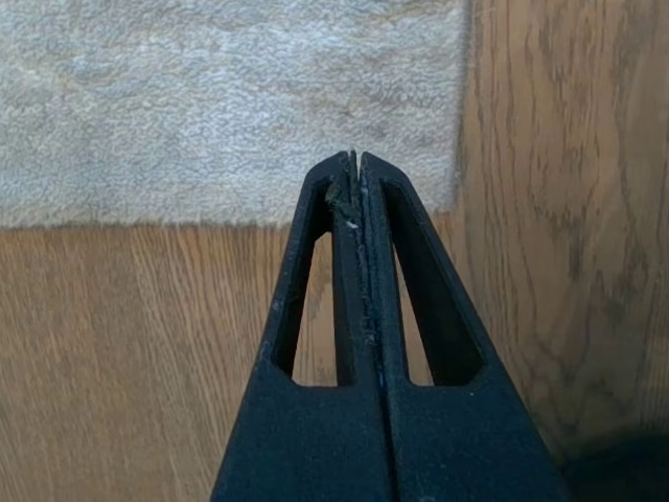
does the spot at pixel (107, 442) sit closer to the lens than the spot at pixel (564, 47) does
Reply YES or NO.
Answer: NO
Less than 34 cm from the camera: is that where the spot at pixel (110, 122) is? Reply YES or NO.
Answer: NO
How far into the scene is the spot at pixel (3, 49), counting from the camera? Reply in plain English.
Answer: The distance from the camera to the spot at pixel (3, 49) is 41.9 cm.
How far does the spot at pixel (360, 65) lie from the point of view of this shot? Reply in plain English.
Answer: The depth at the spot at pixel (360, 65) is 41.9 cm.
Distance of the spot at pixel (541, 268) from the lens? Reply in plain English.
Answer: The estimated depth of the spot at pixel (541, 268) from the camera is 50.8 cm.
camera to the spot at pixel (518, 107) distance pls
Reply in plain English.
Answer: The depth at the spot at pixel (518, 107) is 45.3 cm.
